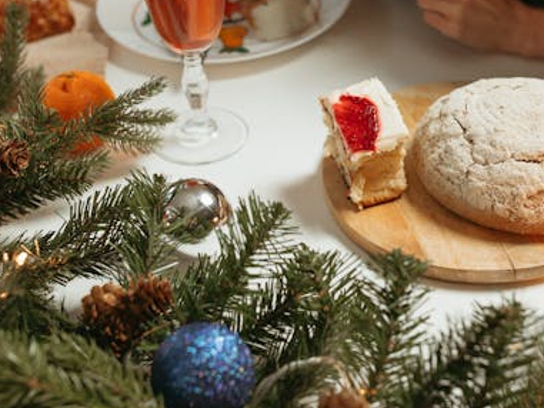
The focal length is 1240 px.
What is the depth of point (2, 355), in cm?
71.3
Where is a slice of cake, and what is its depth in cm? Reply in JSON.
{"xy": [366, 141], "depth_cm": 94.3}
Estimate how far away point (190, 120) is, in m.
1.082
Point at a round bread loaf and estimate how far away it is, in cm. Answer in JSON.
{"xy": [523, 157], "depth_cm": 93.4}
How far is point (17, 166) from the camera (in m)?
0.903
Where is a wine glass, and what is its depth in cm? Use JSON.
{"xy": [187, 13], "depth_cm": 100.1}
